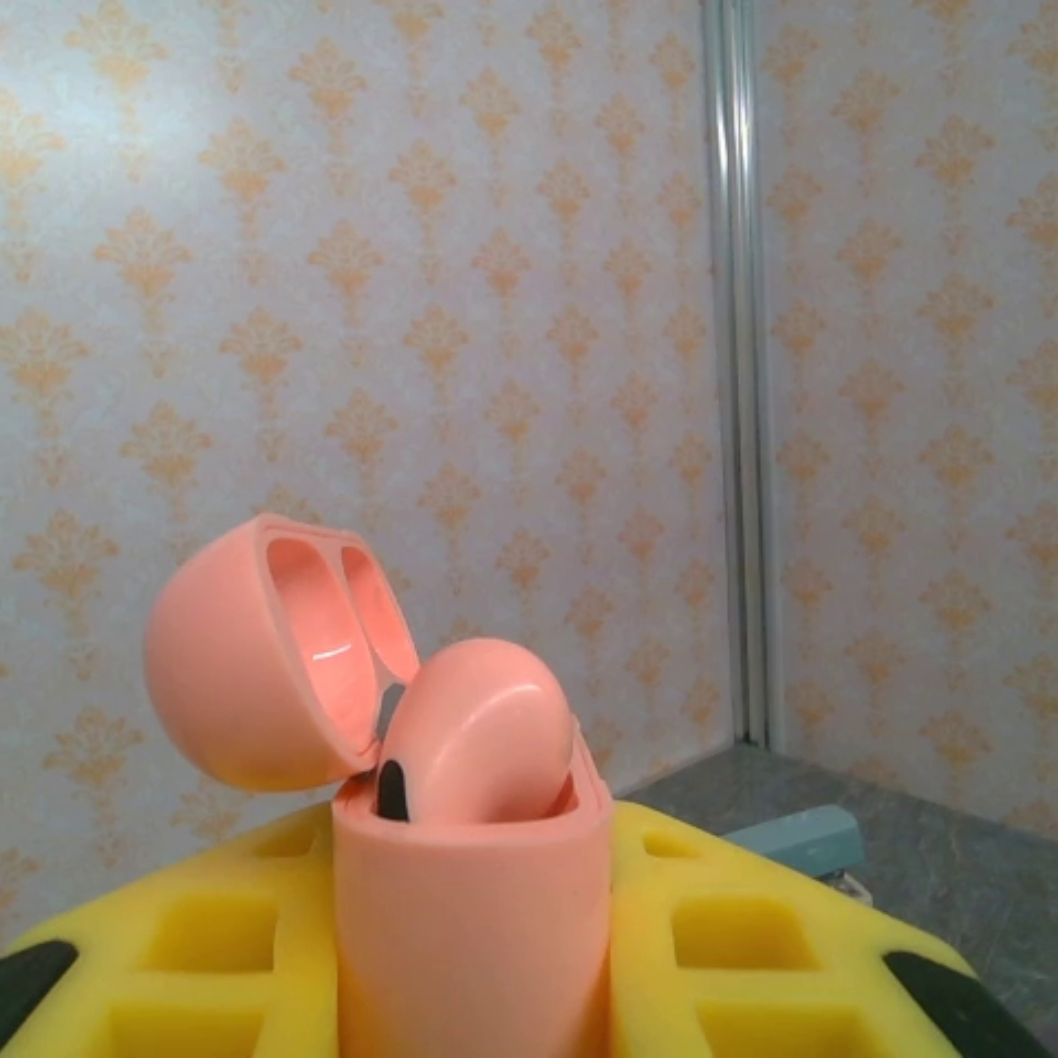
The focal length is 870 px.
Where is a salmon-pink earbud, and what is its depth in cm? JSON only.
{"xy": [479, 743], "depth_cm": 6.6}
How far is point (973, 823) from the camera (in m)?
0.67
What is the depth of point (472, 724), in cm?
6.6
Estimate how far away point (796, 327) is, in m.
0.82
